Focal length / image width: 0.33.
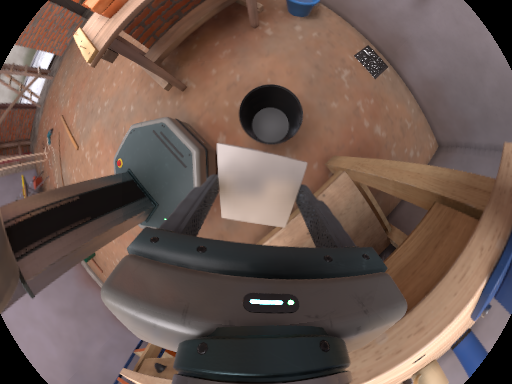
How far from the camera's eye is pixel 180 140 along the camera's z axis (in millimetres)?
639

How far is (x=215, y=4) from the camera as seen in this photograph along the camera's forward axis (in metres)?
0.49

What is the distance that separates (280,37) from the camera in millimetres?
712

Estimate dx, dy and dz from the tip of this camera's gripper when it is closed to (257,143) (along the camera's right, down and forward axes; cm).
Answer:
(0.5, -25.0, 66.3)

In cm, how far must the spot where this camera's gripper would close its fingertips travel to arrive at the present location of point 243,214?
3.8

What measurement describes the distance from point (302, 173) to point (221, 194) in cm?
9.9

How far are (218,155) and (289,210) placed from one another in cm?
10.9

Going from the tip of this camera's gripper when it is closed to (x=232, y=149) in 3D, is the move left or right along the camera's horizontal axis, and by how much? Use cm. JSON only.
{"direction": "left", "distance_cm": 2.9}

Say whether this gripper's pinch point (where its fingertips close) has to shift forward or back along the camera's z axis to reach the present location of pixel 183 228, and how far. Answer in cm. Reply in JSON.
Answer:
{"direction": "back", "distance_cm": 11.0}

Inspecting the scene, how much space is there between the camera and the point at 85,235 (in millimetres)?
317

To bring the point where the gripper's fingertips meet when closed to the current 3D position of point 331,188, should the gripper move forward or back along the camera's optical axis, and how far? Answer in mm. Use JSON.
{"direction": "forward", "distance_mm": 441}

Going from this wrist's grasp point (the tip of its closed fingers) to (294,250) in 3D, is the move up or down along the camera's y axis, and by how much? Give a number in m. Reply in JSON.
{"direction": "down", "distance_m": 0.032}

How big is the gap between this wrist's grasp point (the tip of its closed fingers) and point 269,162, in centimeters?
3.7

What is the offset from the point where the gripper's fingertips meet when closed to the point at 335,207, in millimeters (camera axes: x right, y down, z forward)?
(332, 70, 457)

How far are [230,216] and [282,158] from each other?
97mm

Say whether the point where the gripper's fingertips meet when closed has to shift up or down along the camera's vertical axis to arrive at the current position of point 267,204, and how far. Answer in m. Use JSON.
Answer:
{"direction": "down", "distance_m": 0.020}

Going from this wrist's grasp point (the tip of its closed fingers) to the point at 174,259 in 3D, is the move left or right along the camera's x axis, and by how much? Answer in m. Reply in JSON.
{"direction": "left", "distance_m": 0.037}

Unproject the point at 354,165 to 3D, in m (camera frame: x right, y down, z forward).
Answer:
(0.365, -0.098, 0.555)

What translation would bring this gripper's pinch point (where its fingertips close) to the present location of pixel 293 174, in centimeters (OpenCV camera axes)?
(4.0, -1.6, -1.5)

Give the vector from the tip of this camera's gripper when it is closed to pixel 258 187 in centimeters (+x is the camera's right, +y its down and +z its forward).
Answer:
(0.0, -0.1, -0.9)
